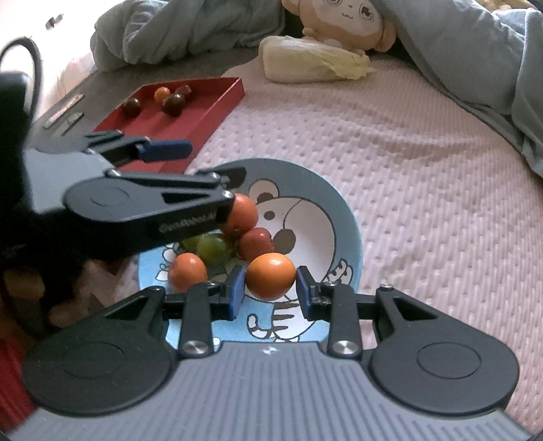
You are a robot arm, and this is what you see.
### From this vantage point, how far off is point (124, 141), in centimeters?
16.2 cm

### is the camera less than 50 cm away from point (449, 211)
Yep

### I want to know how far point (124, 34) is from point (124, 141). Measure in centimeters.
54.9 cm

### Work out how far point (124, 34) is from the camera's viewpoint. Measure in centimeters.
44.1 cm

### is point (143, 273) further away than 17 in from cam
Nope

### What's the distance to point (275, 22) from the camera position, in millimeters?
462 mm

